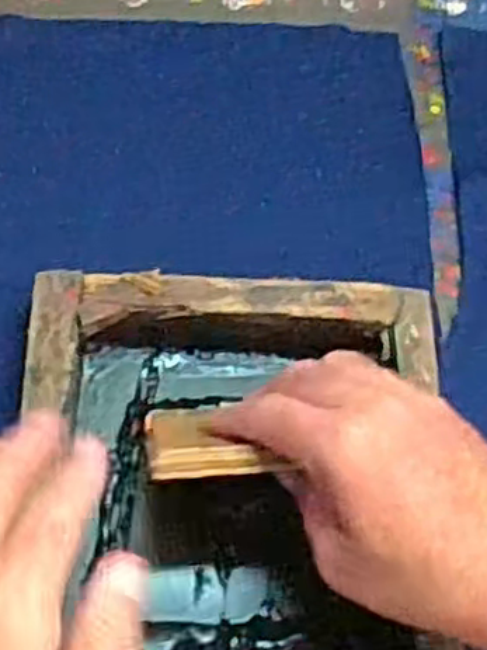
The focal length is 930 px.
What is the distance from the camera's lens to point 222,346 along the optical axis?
57.5 centimetres

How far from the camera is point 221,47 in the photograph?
2.287 ft

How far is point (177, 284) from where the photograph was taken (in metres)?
0.54

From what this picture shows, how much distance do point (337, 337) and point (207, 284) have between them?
0.08m

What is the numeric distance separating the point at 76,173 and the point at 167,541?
26.5 cm

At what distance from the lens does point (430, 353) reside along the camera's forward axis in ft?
1.77

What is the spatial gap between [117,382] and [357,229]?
196 mm

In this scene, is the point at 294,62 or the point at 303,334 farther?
the point at 294,62

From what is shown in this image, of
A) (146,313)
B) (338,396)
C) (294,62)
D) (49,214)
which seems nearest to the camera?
(338,396)

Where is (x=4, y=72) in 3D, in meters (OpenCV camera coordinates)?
(-0.174, -0.185, 0.657)

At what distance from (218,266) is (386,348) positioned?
0.14 m

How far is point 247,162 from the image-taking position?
0.66 m

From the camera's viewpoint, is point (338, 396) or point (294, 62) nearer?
point (338, 396)

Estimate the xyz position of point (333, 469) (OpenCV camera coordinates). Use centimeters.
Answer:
(3.6, 5.9, 40.2)

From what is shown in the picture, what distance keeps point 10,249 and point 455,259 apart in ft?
0.95

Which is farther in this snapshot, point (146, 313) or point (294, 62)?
point (294, 62)

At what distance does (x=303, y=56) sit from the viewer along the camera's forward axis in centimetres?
69.6

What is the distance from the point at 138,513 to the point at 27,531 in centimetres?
18.6

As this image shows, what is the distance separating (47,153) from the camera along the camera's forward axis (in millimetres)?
643

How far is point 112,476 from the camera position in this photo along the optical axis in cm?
53.5

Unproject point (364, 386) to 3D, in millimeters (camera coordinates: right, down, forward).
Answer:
(54, 27, 435)

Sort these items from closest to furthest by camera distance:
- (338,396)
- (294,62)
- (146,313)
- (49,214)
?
(338,396) < (146,313) < (49,214) < (294,62)

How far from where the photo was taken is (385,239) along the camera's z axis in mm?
628
